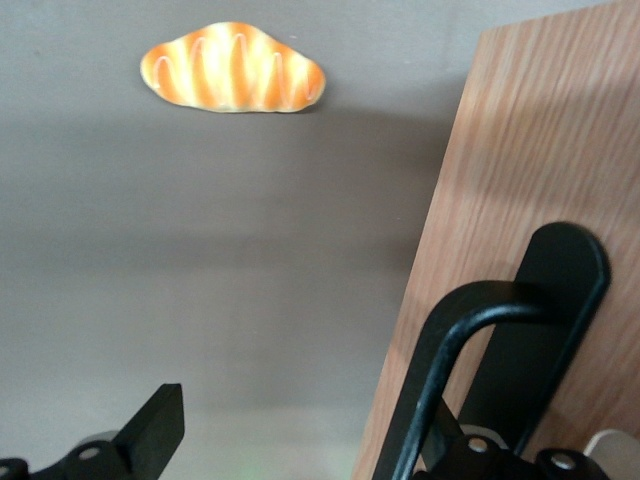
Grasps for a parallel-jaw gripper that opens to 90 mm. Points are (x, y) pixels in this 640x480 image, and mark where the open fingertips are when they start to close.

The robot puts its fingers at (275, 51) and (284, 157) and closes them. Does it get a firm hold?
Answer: No

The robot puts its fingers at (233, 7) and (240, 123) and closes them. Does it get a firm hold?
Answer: Yes

